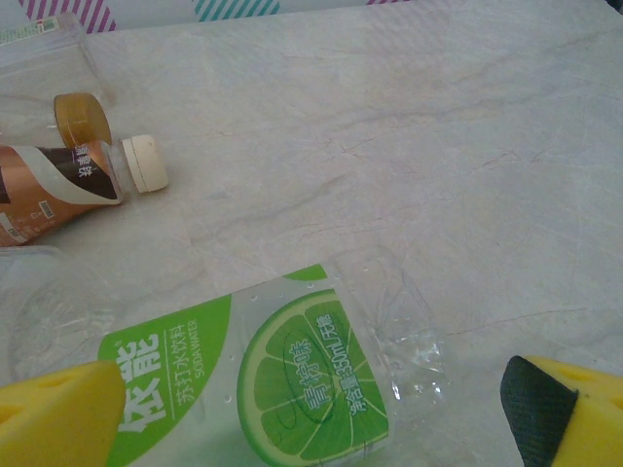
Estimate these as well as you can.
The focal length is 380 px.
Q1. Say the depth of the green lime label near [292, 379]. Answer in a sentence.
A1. Seen from the camera, the green lime label near [292, 379] lies at a depth of 9.9 cm.

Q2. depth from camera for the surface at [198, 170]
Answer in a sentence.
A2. The distance from the camera to the surface at [198, 170] is 24.1 cm.

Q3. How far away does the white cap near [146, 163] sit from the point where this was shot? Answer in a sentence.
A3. From where the picture was taken, the white cap near [146, 163] is about 21.1 cm away.

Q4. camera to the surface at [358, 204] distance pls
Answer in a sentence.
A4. The distance between the lens and the surface at [358, 204] is 21.0 cm.

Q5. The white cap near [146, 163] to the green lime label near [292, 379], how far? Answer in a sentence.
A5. The distance of the white cap near [146, 163] from the green lime label near [292, 379] is about 16.0 cm.

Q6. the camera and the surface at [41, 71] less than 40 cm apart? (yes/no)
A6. Yes.

